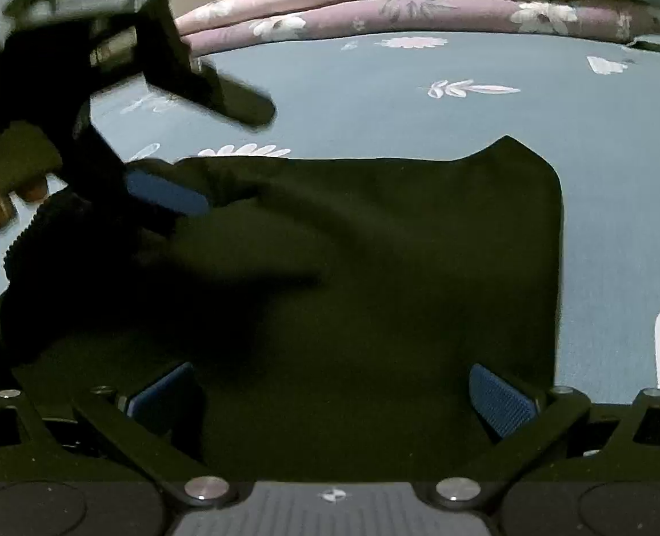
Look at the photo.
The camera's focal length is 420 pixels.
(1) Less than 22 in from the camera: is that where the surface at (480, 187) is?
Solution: Yep
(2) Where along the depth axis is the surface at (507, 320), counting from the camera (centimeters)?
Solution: 16.1
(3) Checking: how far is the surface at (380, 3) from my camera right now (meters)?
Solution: 0.965
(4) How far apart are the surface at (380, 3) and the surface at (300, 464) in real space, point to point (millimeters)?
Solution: 1146
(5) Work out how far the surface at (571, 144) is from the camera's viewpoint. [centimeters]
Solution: 30.6
